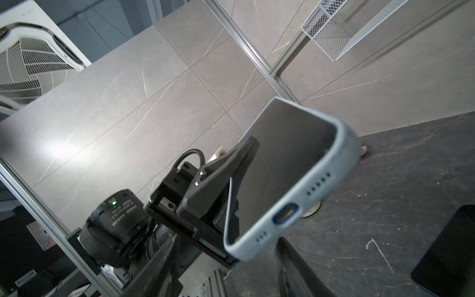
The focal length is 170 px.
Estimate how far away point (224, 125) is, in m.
0.752
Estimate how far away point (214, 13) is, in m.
0.817
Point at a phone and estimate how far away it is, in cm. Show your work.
Pixel: (299, 136)
Edges: (225, 221), (330, 116)
Span in the image = sqrt((330 - 225)^2 + (221 - 116)^2) = 148 px
True span: about 7.3 cm
Depth = focal length * true span / span in the image = 170 * 7.3 / 148 = 8.4 cm
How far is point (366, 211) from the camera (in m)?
0.384
